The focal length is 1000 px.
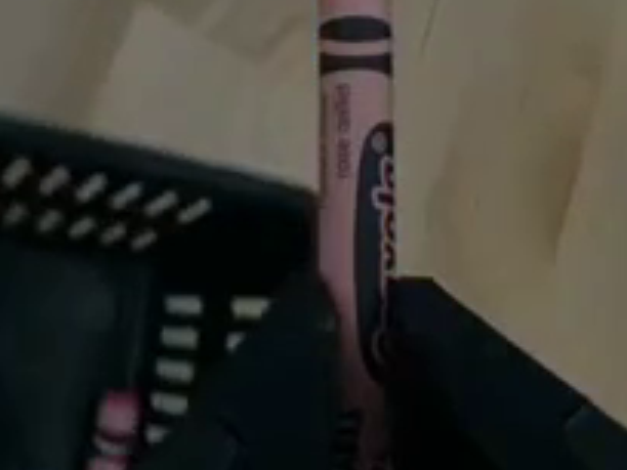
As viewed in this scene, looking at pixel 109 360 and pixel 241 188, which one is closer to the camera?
pixel 241 188

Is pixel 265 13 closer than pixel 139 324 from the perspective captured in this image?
No

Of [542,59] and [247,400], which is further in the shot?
[542,59]

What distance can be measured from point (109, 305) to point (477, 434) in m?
0.15

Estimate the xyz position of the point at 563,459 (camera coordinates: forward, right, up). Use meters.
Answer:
(0.068, 0.016, -0.015)

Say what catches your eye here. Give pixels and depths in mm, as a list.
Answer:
- magenta-red crayon (354, 118): 112 mm

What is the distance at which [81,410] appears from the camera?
213 millimetres

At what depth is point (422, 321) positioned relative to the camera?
0.306 feet

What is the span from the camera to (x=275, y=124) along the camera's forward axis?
243 mm

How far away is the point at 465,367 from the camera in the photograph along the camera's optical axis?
0.08 m

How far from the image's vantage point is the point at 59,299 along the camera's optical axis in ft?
0.69

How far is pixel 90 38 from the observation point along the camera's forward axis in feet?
0.72

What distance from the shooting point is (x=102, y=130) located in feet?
0.72

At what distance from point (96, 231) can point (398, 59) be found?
0.10m

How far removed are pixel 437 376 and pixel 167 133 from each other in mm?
157

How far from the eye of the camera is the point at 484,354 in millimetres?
86

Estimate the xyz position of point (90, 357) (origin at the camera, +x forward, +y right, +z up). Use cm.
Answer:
(21.5, -4.8, -2.6)

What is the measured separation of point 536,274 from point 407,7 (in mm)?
83
